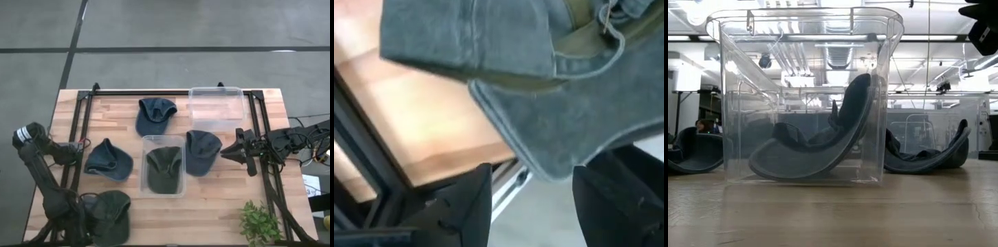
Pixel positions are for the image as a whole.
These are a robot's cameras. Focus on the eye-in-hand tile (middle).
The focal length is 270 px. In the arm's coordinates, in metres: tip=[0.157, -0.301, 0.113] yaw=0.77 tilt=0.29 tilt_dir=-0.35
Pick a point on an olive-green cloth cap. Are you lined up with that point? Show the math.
Olive-green cloth cap: pixel (592, 87)
Going straight down, the gripper lands at: (523, 132)
Error right in the image ≈ 0.049 m
Error up in the image ≈ 0.004 m
Image right, in the arm's axes = (cos(yaw), sin(yaw)) = (cos(0.77), sin(0.77)) = (0.718, 0.696)
Image up, in the arm's axes = (-sin(yaw), cos(yaw)) = (-0.696, 0.718)
Move = error right × image right + error up × image up = 0.049 × (0.718, 0.696) + 0.004 × (-0.696, 0.718) = (0.032, 0.037) m
Target = tip + move = (0.157, -0.301) + (0.032, 0.037) = (0.189, -0.264) m
Length of the move = √(0.032² + 0.037²) = 0.049 m
Lined up (within 0.02 m)? 0.049 ≥ 0.02, so no
